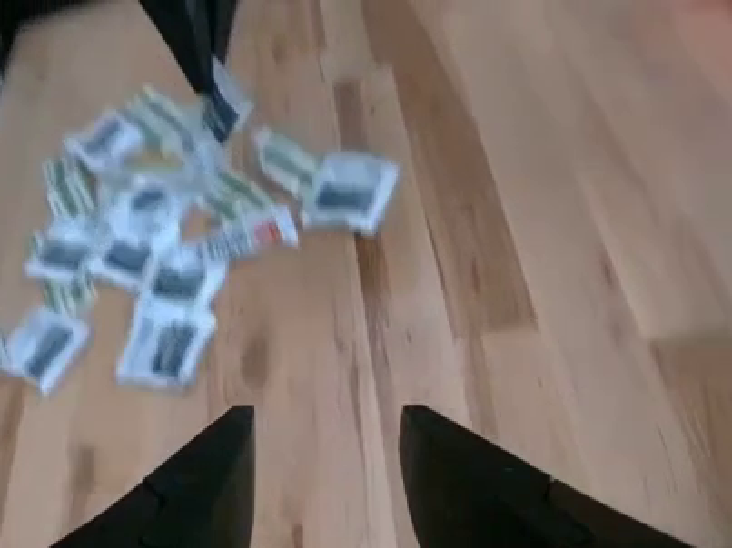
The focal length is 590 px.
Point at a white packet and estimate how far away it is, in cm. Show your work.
Position in the image: (48, 338)
Opposite edges: (22, 376), (65, 317)
Apparent span = √((65 - 22)² + (376 - 317)²) = 73 px
Real span ≈ 4.6 cm
Distance = focal length × real span / apparent span = 590 × 4.6 / 73 = 37.2 cm
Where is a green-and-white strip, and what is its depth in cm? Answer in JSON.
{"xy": [69, 298], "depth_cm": 40.0}
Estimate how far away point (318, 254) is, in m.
0.36
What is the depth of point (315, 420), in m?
0.31
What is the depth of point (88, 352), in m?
0.37
